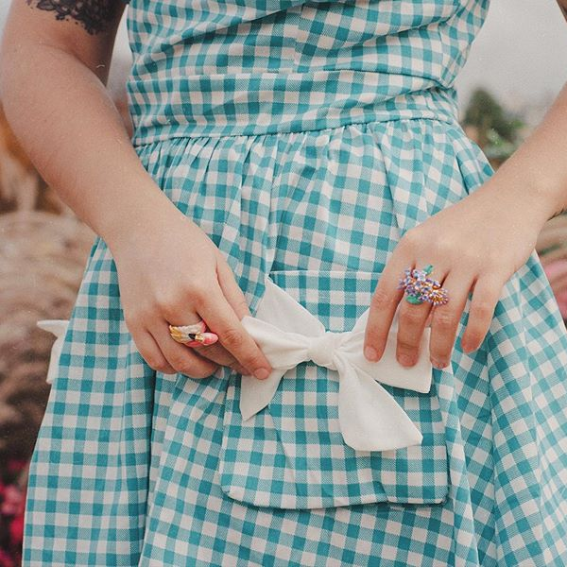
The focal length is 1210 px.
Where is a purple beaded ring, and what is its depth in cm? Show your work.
Location: (422, 287)
Edges: (403, 276), (447, 301)
Size in the image = √((447 − 403)² + (301 − 276)²) = 51 px
Actual size ≈ 4.0 cm
Distance from the camera = focal length × actual size / size in the image = 1210 × 4.0 / 51 = 94.9 cm
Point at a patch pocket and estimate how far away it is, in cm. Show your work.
Location: (313, 404)
Edges: (288, 270), (358, 503)
Size in the image = √((358 − 288)² + (503 − 270)²) = 243 px
Actual size ≈ 20.2 cm
Distance from the camera = focal length × actual size / size in the image = 1210 × 20.2 / 243 = 100.6 cm
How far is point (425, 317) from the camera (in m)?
0.973
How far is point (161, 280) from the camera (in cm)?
99.5
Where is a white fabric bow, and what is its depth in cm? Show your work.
Location: (343, 357)
Edges: (243, 317), (420, 435)
Size in the image = √((420 − 243)² + (435 − 317)²) = 213 px
Actual size ≈ 17.7 cm
Distance from the camera = focal length × actual size / size in the image = 1210 × 17.7 / 213 = 100.5 cm
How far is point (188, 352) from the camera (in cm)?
100.9
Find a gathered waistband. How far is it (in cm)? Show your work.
Location: (280, 103)
Edges: (129, 109), (455, 94)
Size in the image = √((455 − 129)² + (109 − 94)²) = 326 px
Actual size ≈ 29.6 cm
Distance from the camera = focal length × actual size / size in the image = 1210 × 29.6 / 326 = 109.9 cm
